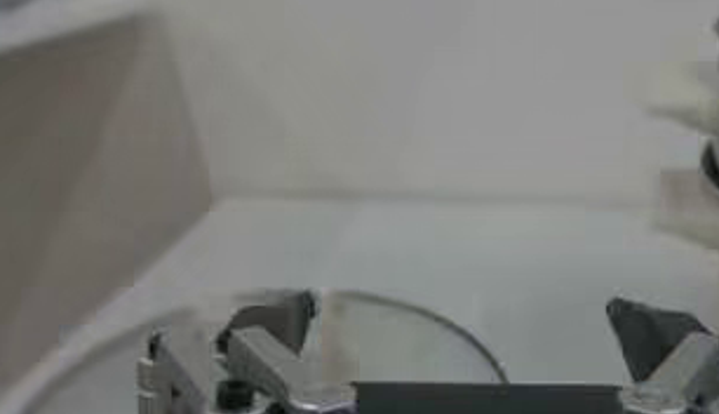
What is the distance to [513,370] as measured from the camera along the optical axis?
0.512 meters

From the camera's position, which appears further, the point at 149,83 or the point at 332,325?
the point at 149,83

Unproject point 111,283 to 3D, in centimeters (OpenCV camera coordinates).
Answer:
(-27.0, 8.1, 89.6)

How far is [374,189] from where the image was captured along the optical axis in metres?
0.795

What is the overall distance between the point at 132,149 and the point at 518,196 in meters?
0.405

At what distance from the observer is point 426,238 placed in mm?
704

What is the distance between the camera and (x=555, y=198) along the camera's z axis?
756 millimetres

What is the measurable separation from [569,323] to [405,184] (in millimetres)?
276

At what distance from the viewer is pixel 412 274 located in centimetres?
64.5

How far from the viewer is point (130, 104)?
32.34 inches

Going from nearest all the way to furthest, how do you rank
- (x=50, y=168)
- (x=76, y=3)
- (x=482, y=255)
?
(x=482, y=255) → (x=76, y=3) → (x=50, y=168)

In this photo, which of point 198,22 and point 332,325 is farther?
point 198,22

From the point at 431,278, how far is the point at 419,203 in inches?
6.06

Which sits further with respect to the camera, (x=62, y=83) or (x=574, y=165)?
(x=62, y=83)

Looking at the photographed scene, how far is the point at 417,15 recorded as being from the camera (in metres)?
0.722

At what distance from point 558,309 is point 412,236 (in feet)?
0.586

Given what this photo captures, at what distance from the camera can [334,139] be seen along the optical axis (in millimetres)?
785

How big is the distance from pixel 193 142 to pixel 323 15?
0.640ft

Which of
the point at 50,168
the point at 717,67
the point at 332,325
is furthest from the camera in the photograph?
the point at 50,168

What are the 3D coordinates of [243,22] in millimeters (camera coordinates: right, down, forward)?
(-114, -182, 764)

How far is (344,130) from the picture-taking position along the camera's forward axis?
2.556 ft

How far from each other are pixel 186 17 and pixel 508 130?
339 mm

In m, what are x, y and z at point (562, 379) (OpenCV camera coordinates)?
(0.129, 0.109, 0.493)
